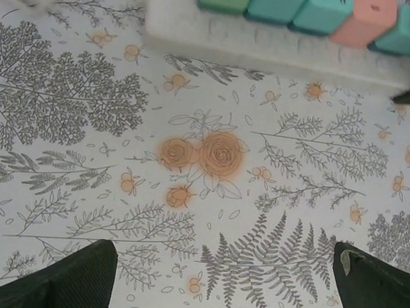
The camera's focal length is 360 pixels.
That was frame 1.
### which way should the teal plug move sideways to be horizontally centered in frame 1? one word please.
left

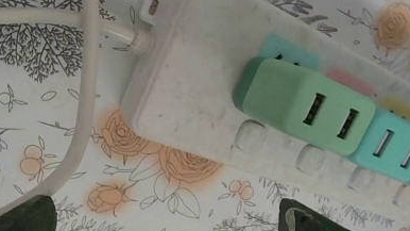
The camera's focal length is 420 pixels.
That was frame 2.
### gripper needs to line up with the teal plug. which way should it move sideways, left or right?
right

